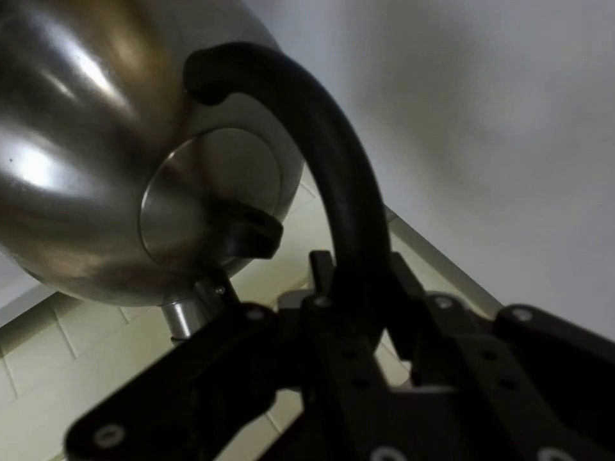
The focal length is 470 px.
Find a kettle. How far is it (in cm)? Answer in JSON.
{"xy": [114, 167], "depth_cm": 18.9}
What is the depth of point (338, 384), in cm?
8.8
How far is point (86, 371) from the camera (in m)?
0.62
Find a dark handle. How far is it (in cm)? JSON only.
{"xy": [234, 68], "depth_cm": 15.3}
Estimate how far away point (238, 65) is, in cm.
15.1
